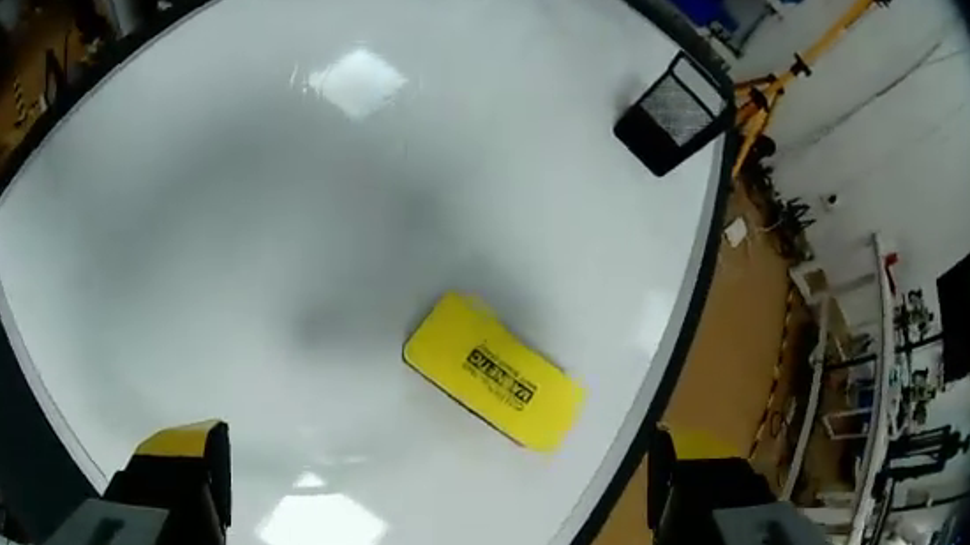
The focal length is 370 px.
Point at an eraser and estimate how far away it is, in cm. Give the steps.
Location: (494, 367)
Edge pixels: (468, 410), (522, 342)
Span in pixels = √((522 - 468)² + (410 - 342)²) = 87 px
True span ≈ 5.0 cm
Distance = focal length × true span / span in pixels = 370 × 5.0 / 87 = 21.3 cm
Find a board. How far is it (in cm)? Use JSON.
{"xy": [305, 189], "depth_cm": 23.9}
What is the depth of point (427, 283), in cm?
23.8
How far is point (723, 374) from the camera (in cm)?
102.9
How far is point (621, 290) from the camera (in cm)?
27.0
